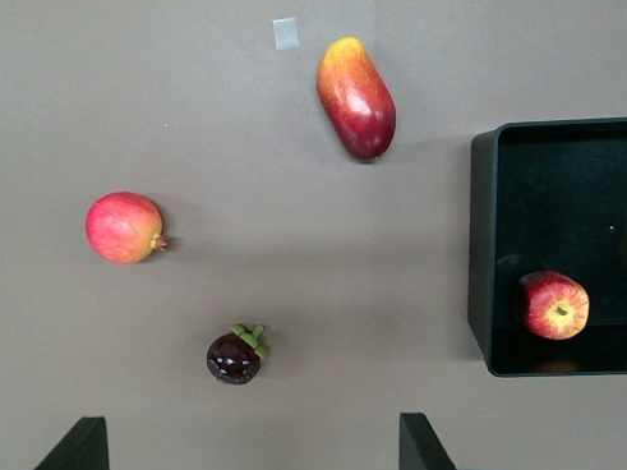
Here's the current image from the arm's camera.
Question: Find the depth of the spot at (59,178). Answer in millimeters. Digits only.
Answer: 548

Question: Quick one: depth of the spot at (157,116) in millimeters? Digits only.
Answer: 533

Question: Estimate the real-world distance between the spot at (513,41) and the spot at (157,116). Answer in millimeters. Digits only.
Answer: 382

